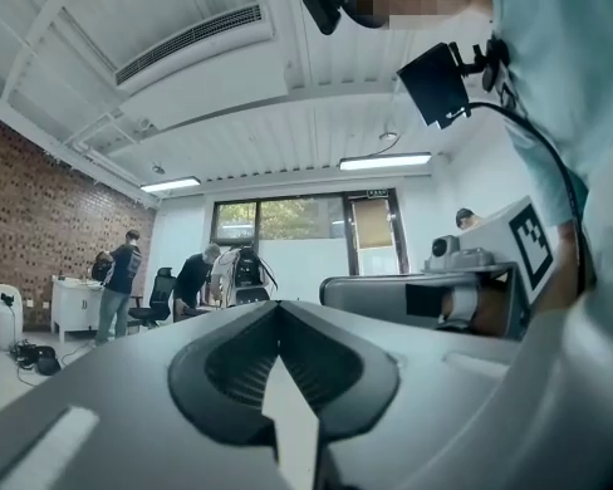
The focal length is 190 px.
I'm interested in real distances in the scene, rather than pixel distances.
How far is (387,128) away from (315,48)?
148.2 cm

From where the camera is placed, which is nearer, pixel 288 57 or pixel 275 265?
pixel 288 57

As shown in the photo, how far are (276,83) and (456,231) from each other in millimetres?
3183

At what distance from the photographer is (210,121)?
1652 millimetres

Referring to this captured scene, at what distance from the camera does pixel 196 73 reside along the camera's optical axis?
966 millimetres

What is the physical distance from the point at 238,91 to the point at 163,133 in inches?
50.26

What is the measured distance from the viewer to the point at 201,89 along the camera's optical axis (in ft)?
3.705

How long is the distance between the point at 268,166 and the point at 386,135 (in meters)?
1.957

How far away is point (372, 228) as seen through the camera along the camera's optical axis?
3388mm

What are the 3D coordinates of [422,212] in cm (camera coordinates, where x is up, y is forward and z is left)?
(50.3, 309.3, -204.9)

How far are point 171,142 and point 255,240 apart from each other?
7.327 feet

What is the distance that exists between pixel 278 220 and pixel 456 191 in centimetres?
319.3

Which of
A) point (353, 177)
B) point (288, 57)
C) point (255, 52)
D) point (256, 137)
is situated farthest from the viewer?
point (353, 177)

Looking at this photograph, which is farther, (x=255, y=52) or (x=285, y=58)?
(x=285, y=58)

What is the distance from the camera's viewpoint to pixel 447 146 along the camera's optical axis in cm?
251.0

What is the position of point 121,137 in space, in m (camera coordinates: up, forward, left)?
(1.511, 1.768, 2.761)

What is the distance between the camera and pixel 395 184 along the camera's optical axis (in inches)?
128.26

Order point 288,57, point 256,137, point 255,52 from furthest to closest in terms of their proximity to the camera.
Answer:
point 256,137 > point 288,57 > point 255,52

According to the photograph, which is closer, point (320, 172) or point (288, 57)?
point (288, 57)

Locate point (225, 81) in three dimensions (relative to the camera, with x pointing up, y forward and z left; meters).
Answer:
(1.310, 1.097, 0.634)

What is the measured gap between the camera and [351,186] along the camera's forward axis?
332.2 cm

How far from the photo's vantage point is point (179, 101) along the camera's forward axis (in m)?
1.182

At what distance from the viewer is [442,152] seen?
8.810 feet
